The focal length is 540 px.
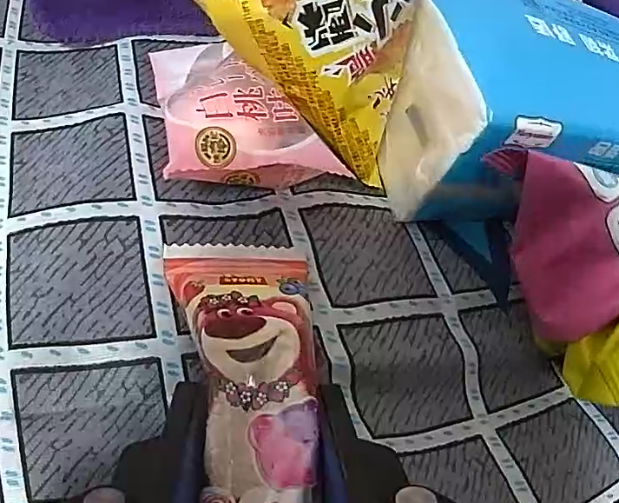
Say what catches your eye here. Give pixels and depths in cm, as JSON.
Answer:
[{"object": "long pink bear-print snack packet", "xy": [255, 330], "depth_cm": 11.5}, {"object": "pink pouch", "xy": [229, 130], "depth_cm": 14.2}, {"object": "yellow chip bag", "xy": [316, 9], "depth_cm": 13.1}]

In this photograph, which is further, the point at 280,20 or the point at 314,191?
the point at 314,191

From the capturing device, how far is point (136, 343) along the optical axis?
0.122m

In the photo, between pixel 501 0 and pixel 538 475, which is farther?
pixel 501 0

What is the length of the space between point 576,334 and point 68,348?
132 millimetres

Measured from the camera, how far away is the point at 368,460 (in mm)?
89

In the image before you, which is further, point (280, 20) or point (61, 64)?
point (61, 64)

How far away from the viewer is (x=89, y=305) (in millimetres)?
123

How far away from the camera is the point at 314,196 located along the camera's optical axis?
0.162 metres

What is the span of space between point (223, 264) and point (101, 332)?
0.036 meters

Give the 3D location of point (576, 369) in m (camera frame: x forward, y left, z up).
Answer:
(0.142, -0.080, -0.034)

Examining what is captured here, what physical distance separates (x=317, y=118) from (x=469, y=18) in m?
0.056

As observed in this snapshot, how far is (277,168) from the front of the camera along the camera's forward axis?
0.482 ft

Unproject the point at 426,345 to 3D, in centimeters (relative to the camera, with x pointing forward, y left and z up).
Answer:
(14.8, -3.4, -2.6)

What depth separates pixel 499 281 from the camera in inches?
6.70

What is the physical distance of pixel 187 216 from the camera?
144mm

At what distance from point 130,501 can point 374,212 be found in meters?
0.117

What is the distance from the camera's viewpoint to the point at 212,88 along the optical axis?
0.150 m
